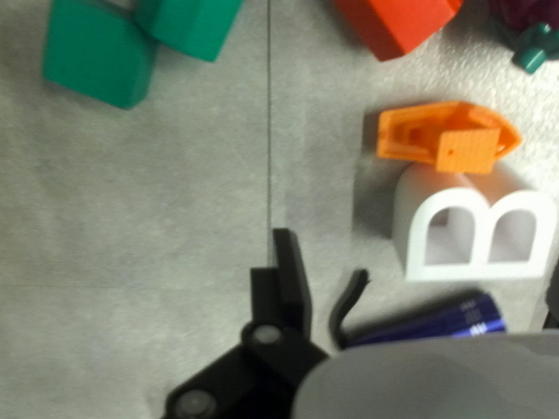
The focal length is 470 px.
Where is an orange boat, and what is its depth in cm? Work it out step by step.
Pixel: (467, 149)
Opposite edges: (378, 132), (521, 140)
Span in pixels = sqrt((521 - 378)^2 + (140 - 132)^2) = 143 px
True span: about 6.6 cm
Depth = focal length * true span / span in pixels = 470 * 6.6 / 143 = 21.7 cm
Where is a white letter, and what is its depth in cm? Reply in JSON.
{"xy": [482, 272], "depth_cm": 23.0}
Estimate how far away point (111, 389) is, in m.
0.342
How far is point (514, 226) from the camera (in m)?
0.226
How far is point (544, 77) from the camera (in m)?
0.225
